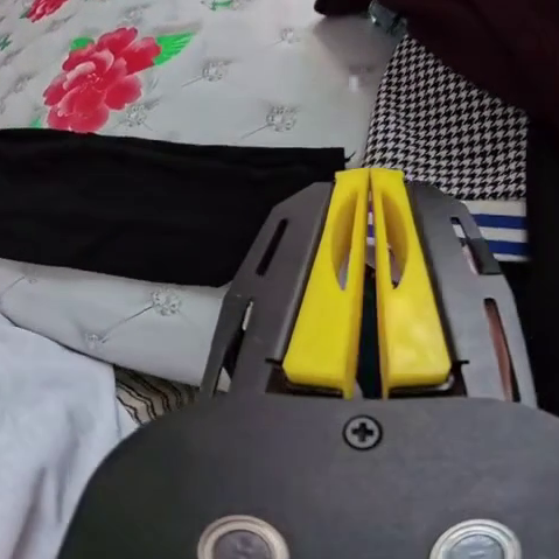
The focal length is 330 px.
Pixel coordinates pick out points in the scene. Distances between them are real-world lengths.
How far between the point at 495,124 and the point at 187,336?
0.384m

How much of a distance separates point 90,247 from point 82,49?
0.365 meters

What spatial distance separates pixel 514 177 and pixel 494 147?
0.041 m

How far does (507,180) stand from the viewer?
0.807 ft

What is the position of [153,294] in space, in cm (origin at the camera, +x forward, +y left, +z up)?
(35.9, 13.7, -2.2)

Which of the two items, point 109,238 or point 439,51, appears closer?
point 439,51

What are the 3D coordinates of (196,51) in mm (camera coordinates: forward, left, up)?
(395, 136, 312)

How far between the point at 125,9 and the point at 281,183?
0.475 metres

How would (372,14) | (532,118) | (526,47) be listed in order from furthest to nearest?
(372,14) → (532,118) → (526,47)

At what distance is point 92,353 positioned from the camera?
1.245ft

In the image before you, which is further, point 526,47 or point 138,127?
point 138,127

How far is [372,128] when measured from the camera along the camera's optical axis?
316 millimetres

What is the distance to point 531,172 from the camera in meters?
0.227

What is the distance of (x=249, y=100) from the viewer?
1.223 ft

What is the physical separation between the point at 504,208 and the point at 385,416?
280mm

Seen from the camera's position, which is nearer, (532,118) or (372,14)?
(532,118)

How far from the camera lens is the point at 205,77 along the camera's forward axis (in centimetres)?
38.5

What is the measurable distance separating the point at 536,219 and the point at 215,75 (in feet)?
1.381

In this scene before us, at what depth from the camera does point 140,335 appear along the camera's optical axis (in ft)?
1.181

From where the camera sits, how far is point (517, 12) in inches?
6.80

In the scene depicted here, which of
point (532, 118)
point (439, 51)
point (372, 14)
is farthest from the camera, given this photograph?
point (372, 14)

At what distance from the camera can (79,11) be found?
45.4cm

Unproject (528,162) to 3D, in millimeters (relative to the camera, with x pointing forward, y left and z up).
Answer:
(231, -227, 95)
